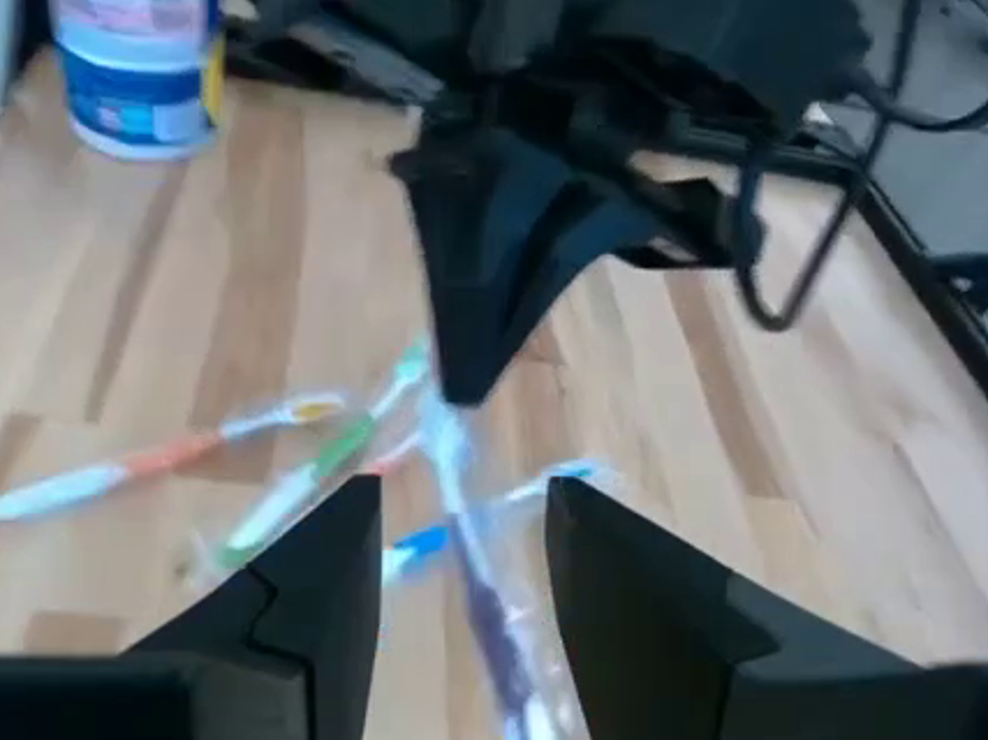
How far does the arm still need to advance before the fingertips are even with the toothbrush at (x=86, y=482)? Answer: 220 mm
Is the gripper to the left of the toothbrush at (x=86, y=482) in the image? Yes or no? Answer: no
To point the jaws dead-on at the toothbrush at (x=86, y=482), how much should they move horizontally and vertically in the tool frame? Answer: 157 mm left and 116 mm down
